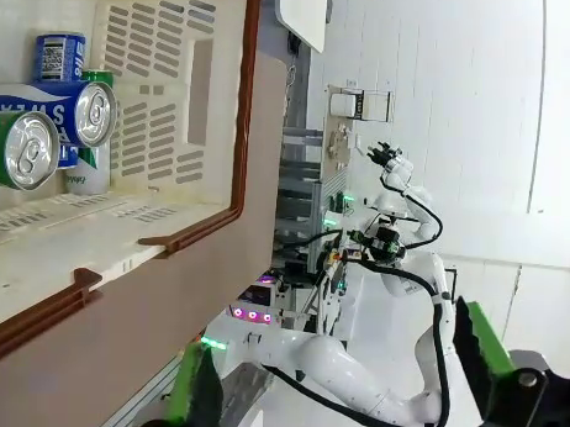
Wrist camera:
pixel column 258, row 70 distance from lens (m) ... 1.008
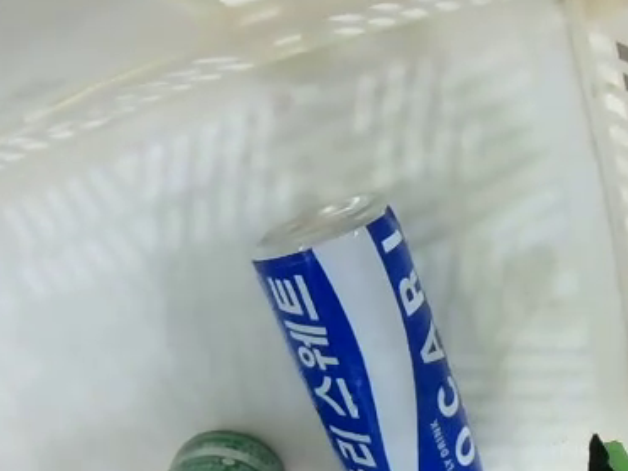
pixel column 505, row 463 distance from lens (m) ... 0.249
